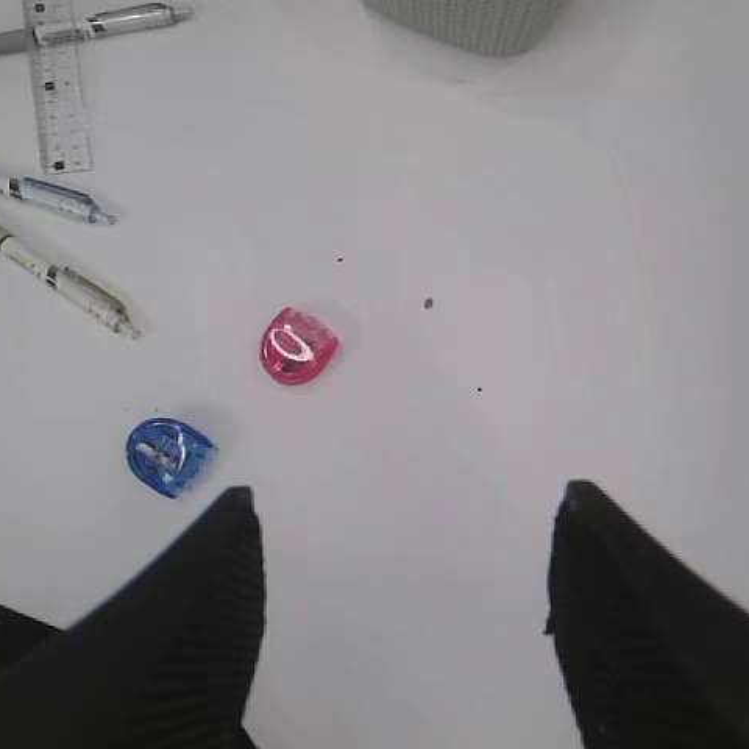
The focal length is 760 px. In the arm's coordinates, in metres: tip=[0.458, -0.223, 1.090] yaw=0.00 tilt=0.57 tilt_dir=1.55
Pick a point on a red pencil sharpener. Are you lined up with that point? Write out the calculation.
Red pencil sharpener: at (298, 342)
Spot straight below the gripper: (385, 467)
Gap right in the image: about -0.048 m
Gap up in the image: about 0.069 m
Image right, in the arm's axes = (cos(yaw), sin(yaw)) = (cos(0.00), sin(0.00)) = (1.000, 0.000)
Image up, in the arm's axes = (-sin(yaw), cos(yaw)) = (0.000, 1.000)
Move = gap right * image right + gap up * image up = -0.048 * (1.000, 0.000) + 0.069 * (0.000, 1.000) = (-0.048, 0.069) m
Goal = tip + move = (0.458, -0.223) + (-0.048, 0.069) = (0.410, -0.154) m
Length of the move = sqrt((-0.048)^2 + 0.069^2) = 0.084 m
Lined up (within 0.02 m)? 0.084 >= 0.02, so no
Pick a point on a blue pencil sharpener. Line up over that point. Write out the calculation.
Blue pencil sharpener: at (169, 453)
Spot straight below the gripper: (385, 467)
Gap right in the image: about -0.115 m
Gap up in the image: about 0.009 m
Image right, in the arm's axes = (cos(yaw), sin(yaw)) = (cos(0.00), sin(0.00)) = (1.000, 0.000)
Image up, in the arm's axes = (-sin(yaw), cos(yaw)) = (0.000, 1.000)
Move = gap right * image right + gap up * image up = -0.115 * (1.000, 0.000) + 0.009 * (0.000, 1.000) = (-0.115, 0.009) m
Goal = tip + move = (0.458, -0.223) + (-0.115, 0.009) = (0.343, -0.214) m
Length of the move = sqrt((-0.115)^2 + 0.009^2) = 0.115 m
Lined up before moving (within 0.02 m)? 0.115 >= 0.02, so no
